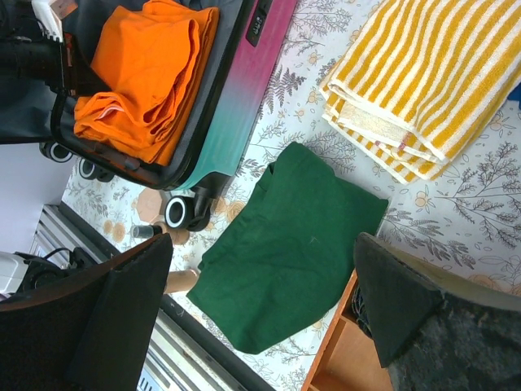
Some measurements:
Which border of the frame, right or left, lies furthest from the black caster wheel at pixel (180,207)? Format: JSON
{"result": "right"}

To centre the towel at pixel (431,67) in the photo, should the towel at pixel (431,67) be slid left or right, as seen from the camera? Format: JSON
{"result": "left"}

